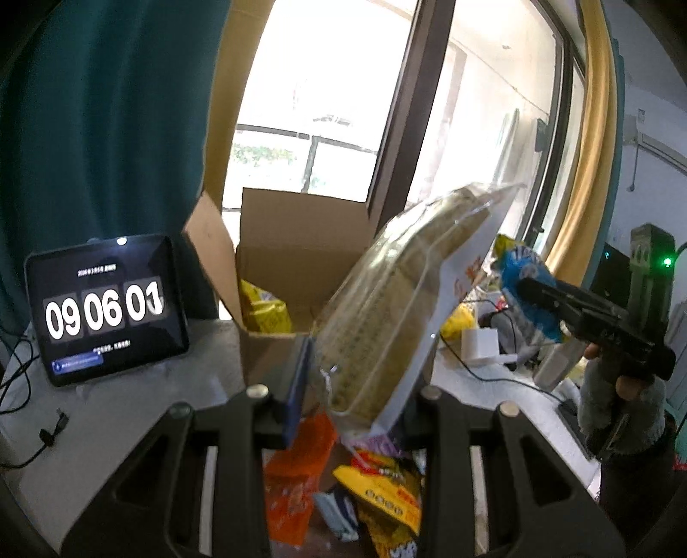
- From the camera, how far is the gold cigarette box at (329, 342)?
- I don't see any gold cigarette box in this image.
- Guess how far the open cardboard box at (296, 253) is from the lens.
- 19.0 inches.
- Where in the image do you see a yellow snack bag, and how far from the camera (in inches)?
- (264, 309), 13.3 inches
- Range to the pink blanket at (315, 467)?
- I don't see a pink blanket.
